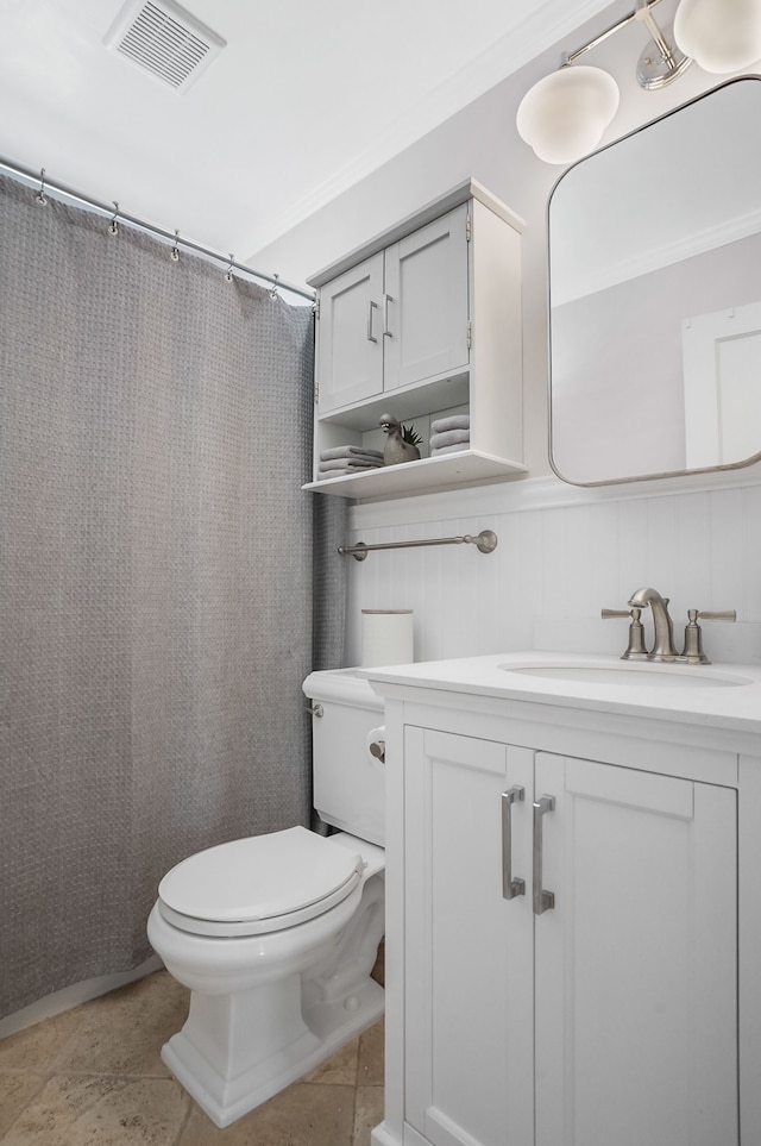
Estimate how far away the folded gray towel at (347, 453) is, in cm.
184.3
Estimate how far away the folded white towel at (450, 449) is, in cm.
149.5
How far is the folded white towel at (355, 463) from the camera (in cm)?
183.4
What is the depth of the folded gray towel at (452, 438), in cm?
150.6
